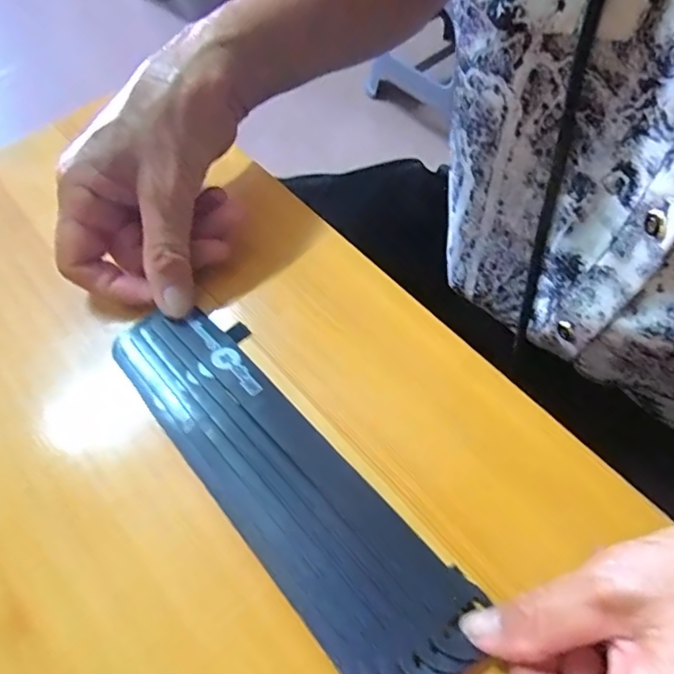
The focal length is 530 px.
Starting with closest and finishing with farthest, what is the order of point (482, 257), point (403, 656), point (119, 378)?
point (403, 656) → point (482, 257) → point (119, 378)

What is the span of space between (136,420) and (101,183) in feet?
1.16

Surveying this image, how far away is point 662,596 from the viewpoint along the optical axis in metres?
0.14

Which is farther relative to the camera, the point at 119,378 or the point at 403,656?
the point at 119,378

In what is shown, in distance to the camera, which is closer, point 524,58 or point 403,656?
point 403,656

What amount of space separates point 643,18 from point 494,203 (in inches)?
4.10

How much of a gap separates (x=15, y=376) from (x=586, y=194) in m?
0.46

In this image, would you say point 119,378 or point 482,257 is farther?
point 119,378

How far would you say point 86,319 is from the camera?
0.48 metres

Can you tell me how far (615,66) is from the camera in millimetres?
206

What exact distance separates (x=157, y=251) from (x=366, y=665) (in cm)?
19.4

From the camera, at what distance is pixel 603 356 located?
263mm

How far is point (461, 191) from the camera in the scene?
29.5 centimetres

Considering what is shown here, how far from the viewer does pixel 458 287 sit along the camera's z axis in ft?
1.11

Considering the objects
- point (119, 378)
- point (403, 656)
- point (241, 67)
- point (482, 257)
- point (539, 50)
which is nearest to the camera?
point (403, 656)

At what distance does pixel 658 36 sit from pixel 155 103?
7.91 inches

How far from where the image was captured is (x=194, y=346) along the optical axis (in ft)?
0.83

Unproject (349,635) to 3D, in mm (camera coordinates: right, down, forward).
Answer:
(5, 111, 197)

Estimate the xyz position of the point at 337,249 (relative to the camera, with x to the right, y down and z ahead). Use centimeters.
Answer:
(0.0, -4.7, 29.0)

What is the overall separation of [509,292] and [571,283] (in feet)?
0.17

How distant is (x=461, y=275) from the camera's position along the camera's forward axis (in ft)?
1.08

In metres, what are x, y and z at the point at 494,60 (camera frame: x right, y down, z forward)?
(0.070, -0.122, 0.235)

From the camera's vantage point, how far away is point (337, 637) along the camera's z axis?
0.20 meters
